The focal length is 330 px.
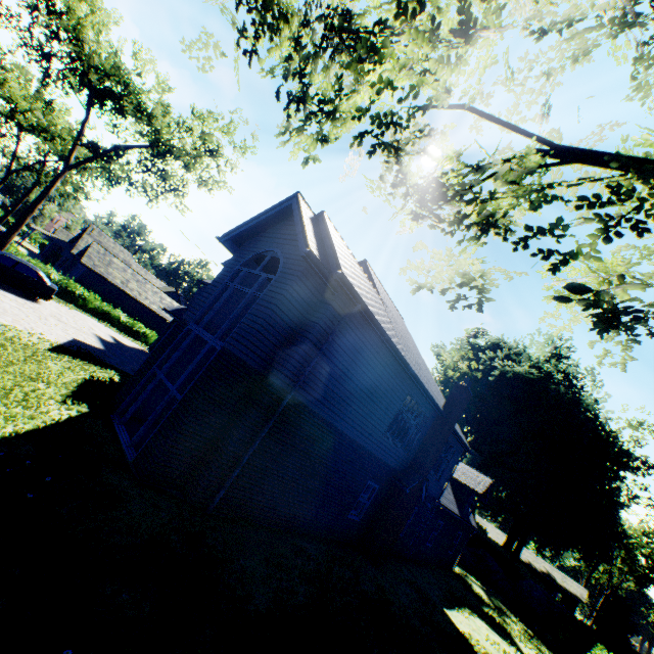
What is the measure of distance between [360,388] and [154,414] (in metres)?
6.25

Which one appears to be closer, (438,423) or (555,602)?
(438,423)

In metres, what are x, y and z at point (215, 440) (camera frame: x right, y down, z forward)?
(-2.92, 2.98, 8.55)

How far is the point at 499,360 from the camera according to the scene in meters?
47.3

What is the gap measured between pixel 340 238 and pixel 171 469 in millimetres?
9053

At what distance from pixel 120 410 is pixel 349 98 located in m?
10.5

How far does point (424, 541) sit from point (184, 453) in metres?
17.2

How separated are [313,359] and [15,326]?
39.8 feet

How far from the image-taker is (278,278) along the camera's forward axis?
9.37 metres

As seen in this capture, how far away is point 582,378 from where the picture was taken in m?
45.7

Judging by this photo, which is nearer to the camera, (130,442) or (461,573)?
(130,442)

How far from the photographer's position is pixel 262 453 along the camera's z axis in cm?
901

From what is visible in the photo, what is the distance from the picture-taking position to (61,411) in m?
8.69

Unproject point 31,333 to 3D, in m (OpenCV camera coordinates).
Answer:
(-11.68, 0.26, 12.91)

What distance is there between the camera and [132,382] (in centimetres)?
1041

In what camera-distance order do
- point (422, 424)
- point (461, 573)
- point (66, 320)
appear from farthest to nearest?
point (461, 573) > point (66, 320) > point (422, 424)

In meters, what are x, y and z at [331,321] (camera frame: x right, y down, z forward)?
(0.13, -0.16, 9.45)

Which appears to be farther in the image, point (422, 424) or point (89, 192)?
point (89, 192)

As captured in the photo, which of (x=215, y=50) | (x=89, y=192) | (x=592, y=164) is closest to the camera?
(x=592, y=164)

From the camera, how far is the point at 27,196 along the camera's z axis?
50.3 m

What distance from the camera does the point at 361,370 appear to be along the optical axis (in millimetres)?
10969

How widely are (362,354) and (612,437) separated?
38.6m

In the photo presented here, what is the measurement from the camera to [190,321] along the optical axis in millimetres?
10719
